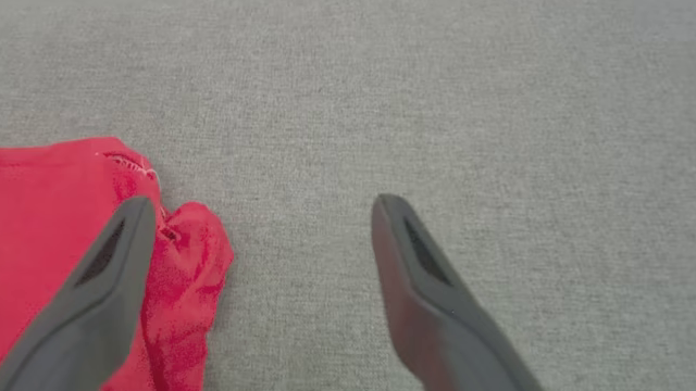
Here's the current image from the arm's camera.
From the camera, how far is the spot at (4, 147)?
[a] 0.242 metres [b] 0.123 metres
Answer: a
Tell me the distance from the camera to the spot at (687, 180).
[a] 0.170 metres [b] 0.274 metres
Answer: b
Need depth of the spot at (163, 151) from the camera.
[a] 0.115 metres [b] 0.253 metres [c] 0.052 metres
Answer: b
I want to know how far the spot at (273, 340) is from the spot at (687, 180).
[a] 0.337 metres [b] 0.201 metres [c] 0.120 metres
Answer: b
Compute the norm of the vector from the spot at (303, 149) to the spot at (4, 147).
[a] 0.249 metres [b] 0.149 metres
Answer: b
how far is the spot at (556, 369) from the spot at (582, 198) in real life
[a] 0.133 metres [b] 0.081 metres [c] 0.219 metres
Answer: b
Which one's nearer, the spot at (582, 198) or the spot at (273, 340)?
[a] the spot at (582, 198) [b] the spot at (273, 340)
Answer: b
